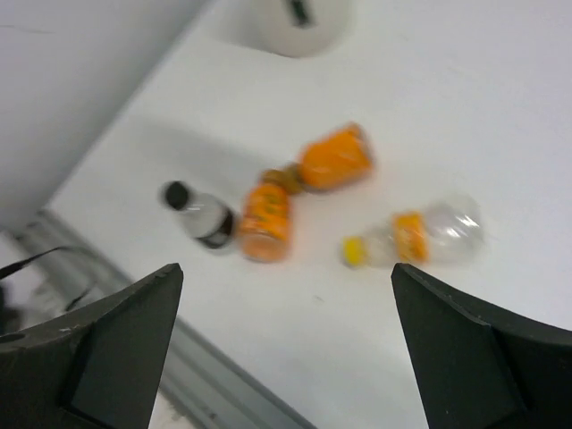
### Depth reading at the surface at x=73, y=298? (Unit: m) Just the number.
0.540

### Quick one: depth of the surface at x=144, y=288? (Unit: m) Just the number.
0.115

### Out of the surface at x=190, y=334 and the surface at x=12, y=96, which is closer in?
surface at x=190, y=334

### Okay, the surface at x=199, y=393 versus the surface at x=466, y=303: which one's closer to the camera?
surface at x=466, y=303

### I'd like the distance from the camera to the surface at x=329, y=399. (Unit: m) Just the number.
0.368

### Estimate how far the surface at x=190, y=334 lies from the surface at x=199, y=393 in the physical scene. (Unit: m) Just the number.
0.072

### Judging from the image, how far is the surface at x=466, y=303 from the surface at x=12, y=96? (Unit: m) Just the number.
0.837

